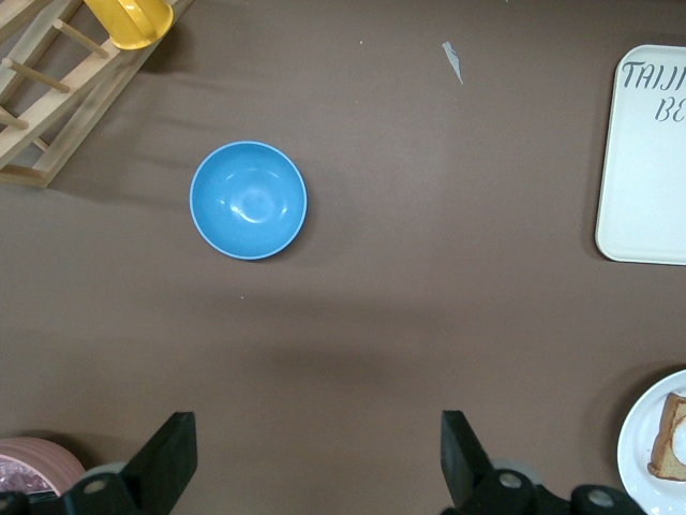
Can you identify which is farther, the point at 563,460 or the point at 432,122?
the point at 563,460

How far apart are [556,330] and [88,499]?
0.561 metres

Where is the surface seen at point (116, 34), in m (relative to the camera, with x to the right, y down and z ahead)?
(-0.241, -0.238, 0.431)

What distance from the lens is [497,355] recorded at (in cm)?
54.7

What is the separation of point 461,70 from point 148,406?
592 millimetres

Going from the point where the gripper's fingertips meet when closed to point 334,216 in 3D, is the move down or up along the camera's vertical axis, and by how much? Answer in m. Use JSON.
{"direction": "up", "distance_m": 0.121}

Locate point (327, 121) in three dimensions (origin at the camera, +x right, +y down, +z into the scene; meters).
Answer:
(-0.024, -0.174, 0.514)

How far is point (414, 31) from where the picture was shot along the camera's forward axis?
0.504 m

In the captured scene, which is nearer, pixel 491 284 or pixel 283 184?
pixel 283 184

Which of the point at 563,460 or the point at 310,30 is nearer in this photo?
the point at 310,30

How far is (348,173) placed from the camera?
0.521 m

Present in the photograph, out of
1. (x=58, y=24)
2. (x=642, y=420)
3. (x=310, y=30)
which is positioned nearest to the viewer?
(x=58, y=24)

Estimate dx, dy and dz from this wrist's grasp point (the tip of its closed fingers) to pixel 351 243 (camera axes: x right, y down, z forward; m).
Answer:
(0.016, -0.087, 0.366)

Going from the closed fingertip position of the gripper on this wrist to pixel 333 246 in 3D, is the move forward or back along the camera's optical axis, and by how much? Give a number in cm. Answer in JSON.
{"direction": "forward", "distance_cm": 36.6}

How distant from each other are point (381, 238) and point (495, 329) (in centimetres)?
19.3

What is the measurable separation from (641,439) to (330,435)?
0.419 m

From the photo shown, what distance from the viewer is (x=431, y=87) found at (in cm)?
51.1

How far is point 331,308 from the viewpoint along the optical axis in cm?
53.9

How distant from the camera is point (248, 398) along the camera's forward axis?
0.551m

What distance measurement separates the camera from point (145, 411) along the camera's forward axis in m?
0.552

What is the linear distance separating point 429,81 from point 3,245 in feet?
1.897

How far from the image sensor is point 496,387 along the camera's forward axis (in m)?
0.552

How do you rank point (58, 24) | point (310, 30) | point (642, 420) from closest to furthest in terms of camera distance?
point (58, 24)
point (310, 30)
point (642, 420)

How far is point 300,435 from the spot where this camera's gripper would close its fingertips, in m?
0.430

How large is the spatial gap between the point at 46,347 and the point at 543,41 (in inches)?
29.35

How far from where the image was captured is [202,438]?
0.556 meters

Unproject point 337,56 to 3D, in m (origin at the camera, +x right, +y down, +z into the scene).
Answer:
(-0.011, -0.252, 0.506)
